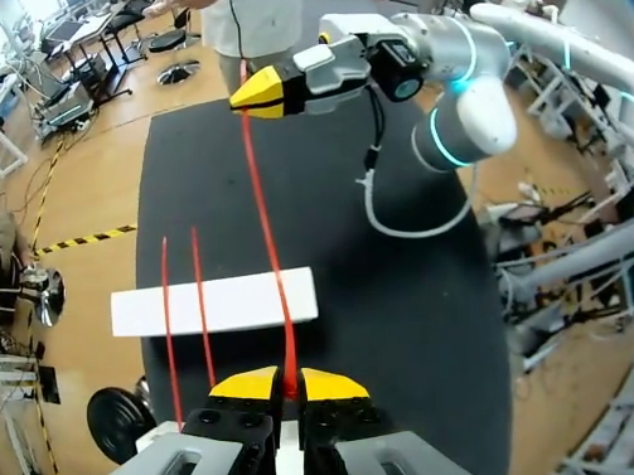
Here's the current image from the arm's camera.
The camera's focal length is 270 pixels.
Guess how far the white block at (288, 465) is from the lens. Use cm. Answer: 23.1 centimeters.
Tell me: point (172, 241) or point (253, 33), which is nearer the camera? Answer: Point (172, 241).
Given point (153, 103) and point (344, 73), return the one closer to the camera. Answer: Point (344, 73).
Estimate the distance from the camera to point (280, 190). Use cm. Answer: 48.0 centimeters.
between point (125, 255) and point (125, 439) which is further from camera Answer: Point (125, 255).
If I drew a straight line from the white block at (288, 465) to point (253, 33), how long would it be, in cm? Answer: 92.8 centimeters.
